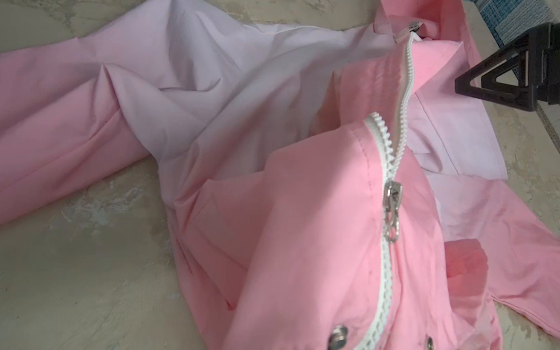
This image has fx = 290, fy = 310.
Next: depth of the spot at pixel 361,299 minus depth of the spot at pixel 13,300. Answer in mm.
-164 mm
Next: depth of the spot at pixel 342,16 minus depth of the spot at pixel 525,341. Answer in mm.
164 mm
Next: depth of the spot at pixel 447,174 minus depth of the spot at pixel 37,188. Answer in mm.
121 mm
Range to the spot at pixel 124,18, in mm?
367 mm
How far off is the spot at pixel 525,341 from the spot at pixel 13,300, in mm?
594 mm
